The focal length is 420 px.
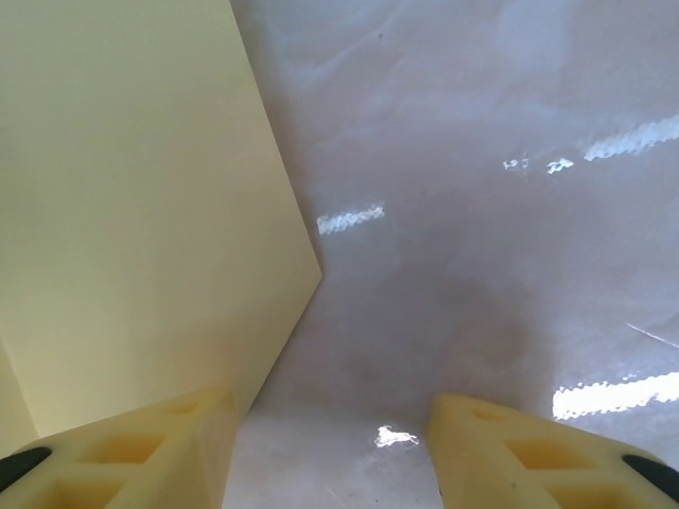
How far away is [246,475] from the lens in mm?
108

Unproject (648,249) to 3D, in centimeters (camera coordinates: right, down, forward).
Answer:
(6.0, -0.2, 7.8)

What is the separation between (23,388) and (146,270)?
5.6cm

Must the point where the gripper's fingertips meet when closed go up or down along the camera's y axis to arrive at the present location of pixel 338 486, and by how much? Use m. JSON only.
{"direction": "down", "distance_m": 0.022}

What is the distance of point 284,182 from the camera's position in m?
0.090

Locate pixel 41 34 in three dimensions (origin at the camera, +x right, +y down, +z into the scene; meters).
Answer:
(-0.066, -0.050, 0.093)

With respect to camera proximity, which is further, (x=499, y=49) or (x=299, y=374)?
(x=299, y=374)

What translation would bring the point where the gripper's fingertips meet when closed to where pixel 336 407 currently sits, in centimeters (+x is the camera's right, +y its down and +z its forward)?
(0.0, 0.1, 0.5)

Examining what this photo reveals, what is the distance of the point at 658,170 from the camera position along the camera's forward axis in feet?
0.246

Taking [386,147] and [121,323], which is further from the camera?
[121,323]

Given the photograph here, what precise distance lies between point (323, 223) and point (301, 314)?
2.1 centimetres

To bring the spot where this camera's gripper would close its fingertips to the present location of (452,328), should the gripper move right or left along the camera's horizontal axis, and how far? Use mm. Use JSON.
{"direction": "right", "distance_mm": 25}

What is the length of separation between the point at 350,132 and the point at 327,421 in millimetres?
67

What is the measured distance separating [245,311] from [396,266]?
0.036 metres

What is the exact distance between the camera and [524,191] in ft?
0.264

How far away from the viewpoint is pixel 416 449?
96mm

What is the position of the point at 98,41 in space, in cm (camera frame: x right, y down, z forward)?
(-5.1, -4.7, 9.0)

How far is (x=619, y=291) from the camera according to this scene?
8.0 centimetres

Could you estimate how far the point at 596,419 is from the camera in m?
0.086

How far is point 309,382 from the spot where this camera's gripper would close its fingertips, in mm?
9

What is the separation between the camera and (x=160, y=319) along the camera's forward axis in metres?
0.103

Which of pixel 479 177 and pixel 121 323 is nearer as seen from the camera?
pixel 479 177

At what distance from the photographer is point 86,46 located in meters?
0.091

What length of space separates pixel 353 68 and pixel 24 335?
110 millimetres
